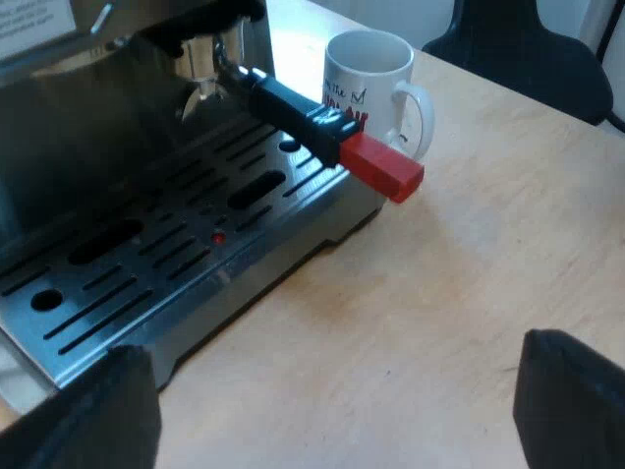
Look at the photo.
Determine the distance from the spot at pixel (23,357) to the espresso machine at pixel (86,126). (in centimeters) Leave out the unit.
15.8
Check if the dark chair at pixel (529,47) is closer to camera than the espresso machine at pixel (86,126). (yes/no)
no
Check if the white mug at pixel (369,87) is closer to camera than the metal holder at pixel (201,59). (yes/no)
no
